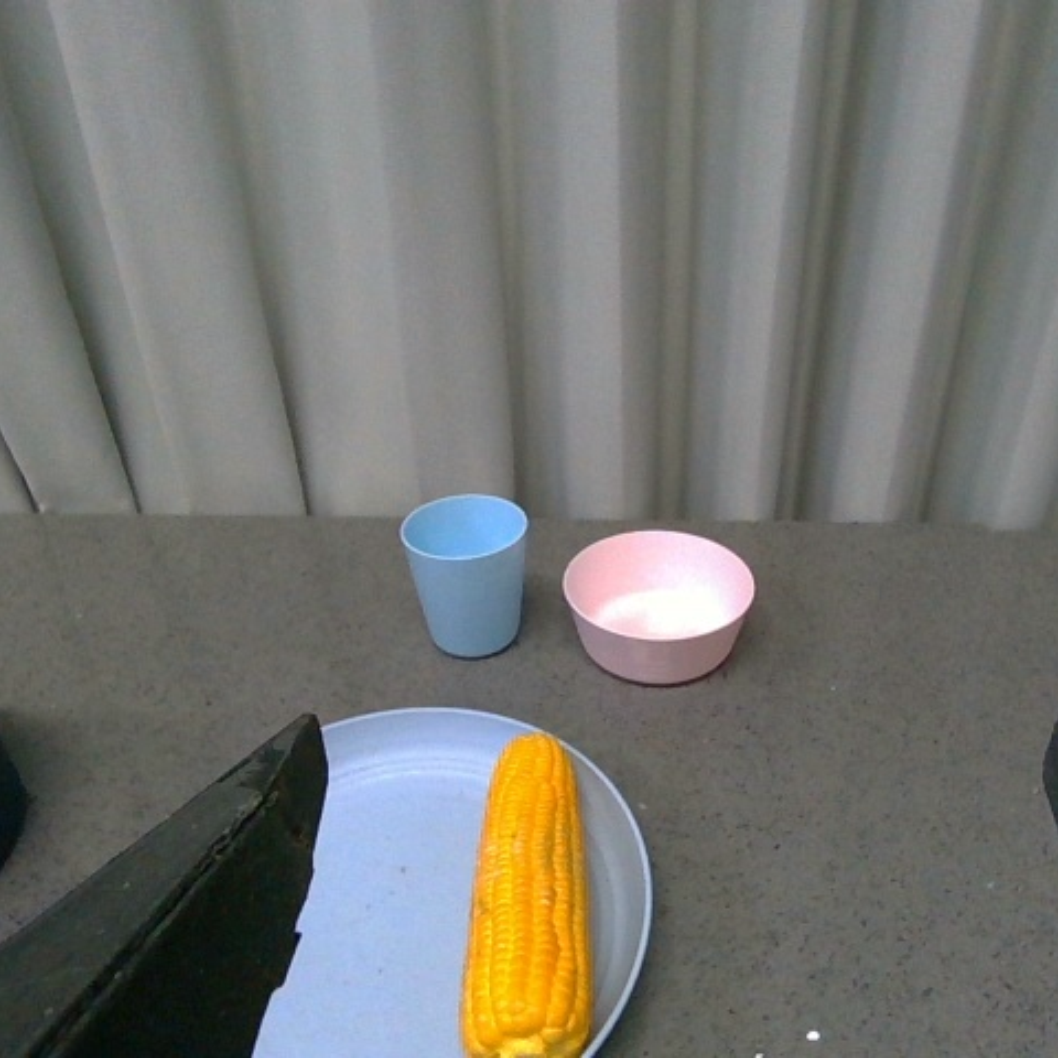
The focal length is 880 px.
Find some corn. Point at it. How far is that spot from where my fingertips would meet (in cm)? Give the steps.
Where the fingertips would meet: pixel (665, 737), depth ≈ 10.0 cm
Corn: pixel (530, 1003), depth ≈ 30.7 cm
Forward = object depth - fingertip depth = 30.7 - 10.0 = 20.7 cm
Right of the fingertips ≈ -3.1 cm
Down from the fingertips ≈ 14.1 cm
Total distance = sqrt(forward^2 + right^2 + down^2) = sqrt(20.7^2 + (-3.1)^2 + 14.1^2) = 25.2 cm
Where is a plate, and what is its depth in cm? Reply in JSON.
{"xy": [371, 986], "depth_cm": 36.3}
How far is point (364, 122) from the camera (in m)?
0.556
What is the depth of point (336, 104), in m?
0.554
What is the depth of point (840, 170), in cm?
60.7
